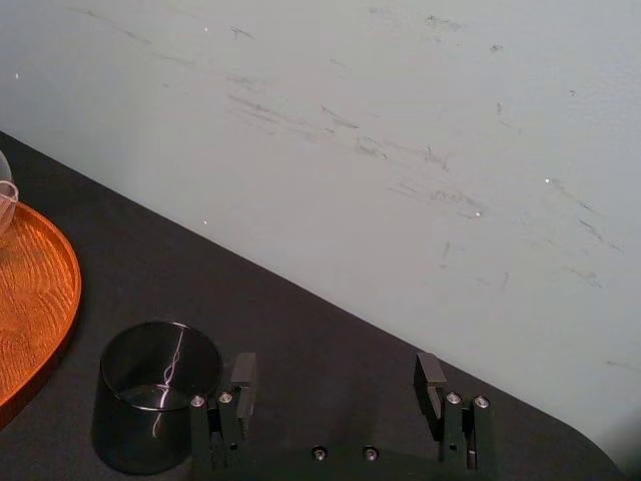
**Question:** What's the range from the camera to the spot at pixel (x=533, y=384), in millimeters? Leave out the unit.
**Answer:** 424

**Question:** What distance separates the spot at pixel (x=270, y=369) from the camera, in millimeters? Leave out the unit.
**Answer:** 327

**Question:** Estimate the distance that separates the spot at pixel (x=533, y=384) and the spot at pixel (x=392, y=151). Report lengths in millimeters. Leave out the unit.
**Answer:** 293

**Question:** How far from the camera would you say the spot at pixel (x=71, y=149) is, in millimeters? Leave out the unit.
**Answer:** 486

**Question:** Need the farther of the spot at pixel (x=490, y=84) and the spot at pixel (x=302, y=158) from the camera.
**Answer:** spot at pixel (x=302, y=158)

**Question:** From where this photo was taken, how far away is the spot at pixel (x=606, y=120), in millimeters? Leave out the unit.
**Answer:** 320

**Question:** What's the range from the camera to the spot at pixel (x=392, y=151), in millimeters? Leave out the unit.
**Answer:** 378

